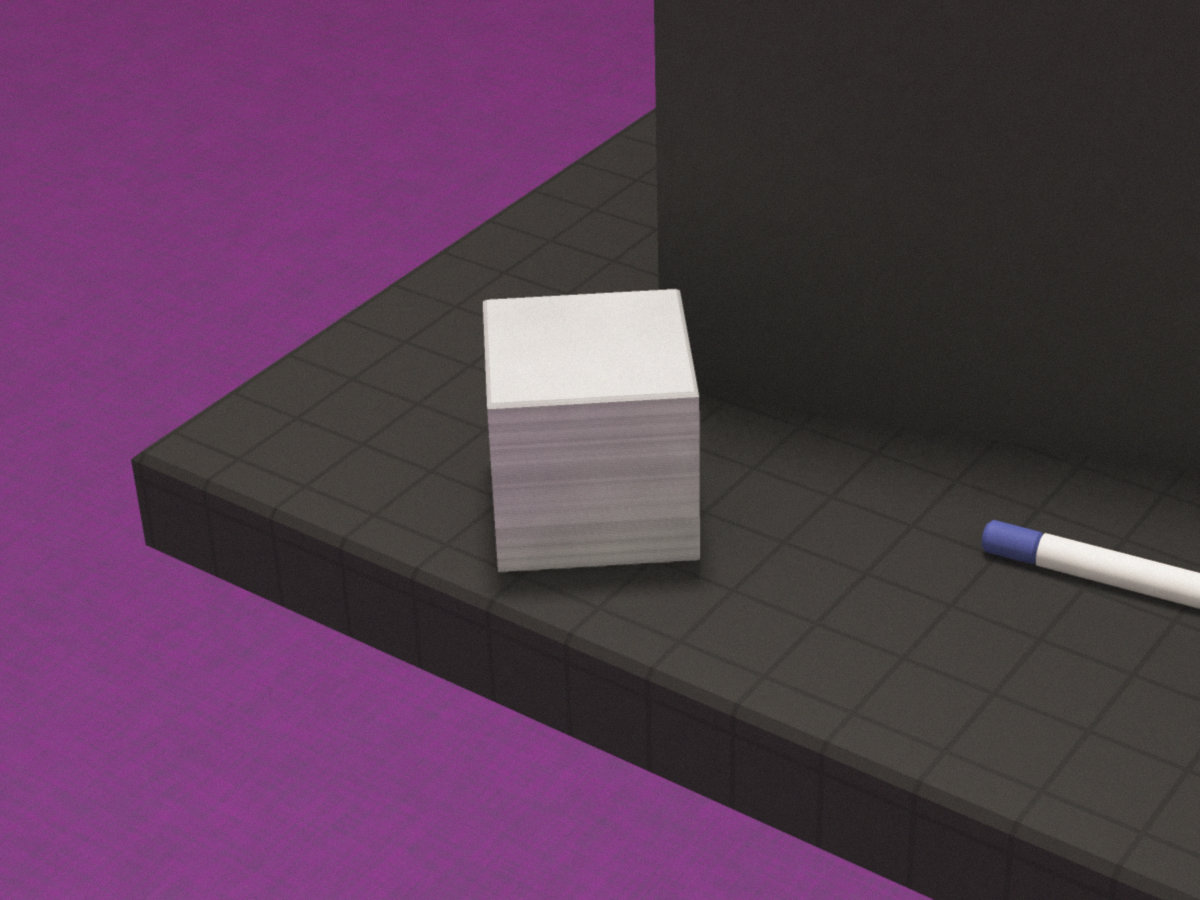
Along the viewing direction, how far away is the cube (centimeters)? Return JSON. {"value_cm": 49.8}
I'd like to know the width of the cube. (in centimeters) Return JSON. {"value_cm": 4.5}
